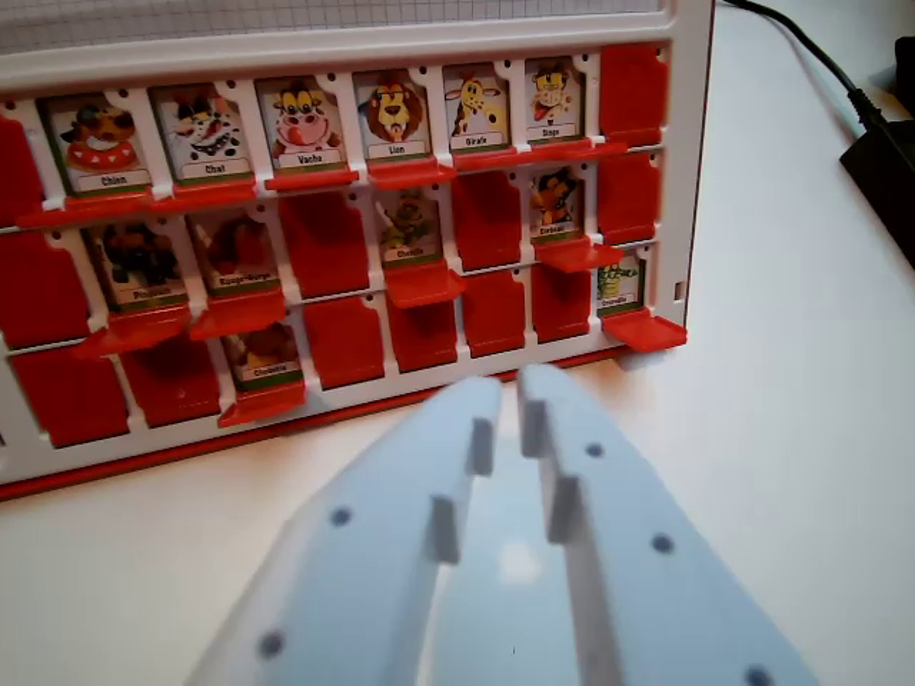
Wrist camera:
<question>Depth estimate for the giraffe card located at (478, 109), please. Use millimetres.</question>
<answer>186</answer>
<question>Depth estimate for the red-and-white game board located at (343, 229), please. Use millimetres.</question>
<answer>181</answer>
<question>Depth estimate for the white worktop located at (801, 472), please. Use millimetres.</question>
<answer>225</answer>
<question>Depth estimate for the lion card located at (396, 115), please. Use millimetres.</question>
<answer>178</answer>
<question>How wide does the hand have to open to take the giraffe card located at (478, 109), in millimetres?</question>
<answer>24</answer>
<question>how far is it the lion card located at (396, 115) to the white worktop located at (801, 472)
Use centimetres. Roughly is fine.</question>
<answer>23</answer>
